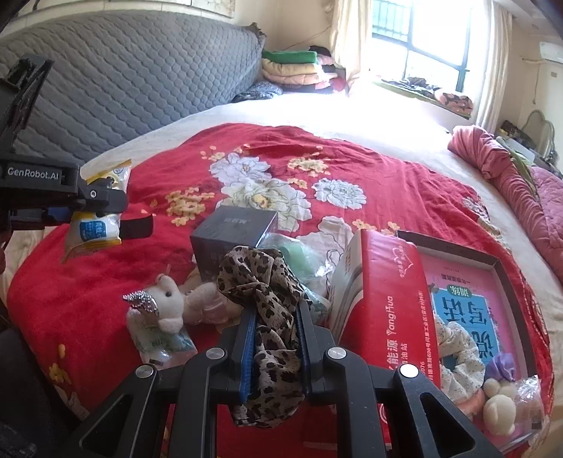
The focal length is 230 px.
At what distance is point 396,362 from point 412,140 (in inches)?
40.91

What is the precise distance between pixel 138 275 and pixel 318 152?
0.48 meters

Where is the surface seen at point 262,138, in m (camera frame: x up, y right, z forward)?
(0.252, -0.050, 0.615)

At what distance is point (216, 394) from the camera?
0.06 m

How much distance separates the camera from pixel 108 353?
0.16 m

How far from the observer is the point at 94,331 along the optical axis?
0.18m

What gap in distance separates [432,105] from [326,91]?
1.58 m

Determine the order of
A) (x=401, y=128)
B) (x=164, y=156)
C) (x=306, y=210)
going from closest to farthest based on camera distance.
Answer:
1. (x=306, y=210)
2. (x=164, y=156)
3. (x=401, y=128)

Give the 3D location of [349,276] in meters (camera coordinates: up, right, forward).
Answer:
(-0.037, 0.055, 0.179)

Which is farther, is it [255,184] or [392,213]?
[255,184]

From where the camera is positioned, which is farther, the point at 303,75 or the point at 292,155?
the point at 303,75

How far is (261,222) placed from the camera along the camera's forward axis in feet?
0.81

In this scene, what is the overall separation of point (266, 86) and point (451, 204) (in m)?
1.48

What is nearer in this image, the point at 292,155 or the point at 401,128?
the point at 292,155

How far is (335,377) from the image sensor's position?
0.214 ft

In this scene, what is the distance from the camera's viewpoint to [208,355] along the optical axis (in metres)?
0.07

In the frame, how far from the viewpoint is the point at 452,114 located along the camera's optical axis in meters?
2.07

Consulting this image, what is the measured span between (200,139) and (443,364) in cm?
68.9

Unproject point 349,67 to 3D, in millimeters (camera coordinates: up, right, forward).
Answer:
(1761, 733, 2031)

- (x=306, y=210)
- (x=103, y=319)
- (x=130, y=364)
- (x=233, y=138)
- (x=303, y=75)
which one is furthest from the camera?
(x=303, y=75)

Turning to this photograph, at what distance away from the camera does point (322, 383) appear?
63mm

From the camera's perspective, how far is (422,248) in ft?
0.99

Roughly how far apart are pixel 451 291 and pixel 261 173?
1.340ft
